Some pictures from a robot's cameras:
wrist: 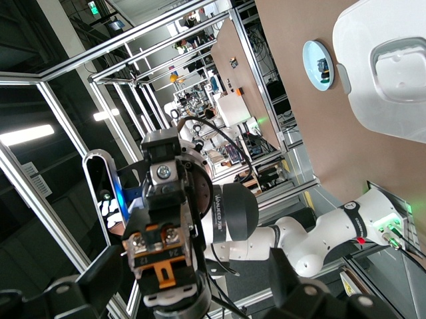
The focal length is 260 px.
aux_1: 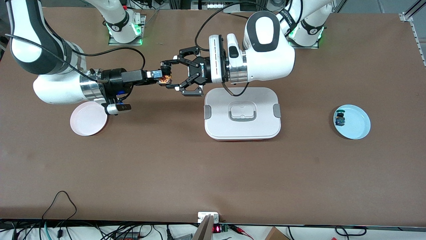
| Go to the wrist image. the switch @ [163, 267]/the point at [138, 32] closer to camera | the switch @ [163, 267] |
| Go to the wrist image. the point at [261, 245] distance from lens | 33.7 inches |
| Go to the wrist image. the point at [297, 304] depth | 3.8 inches |
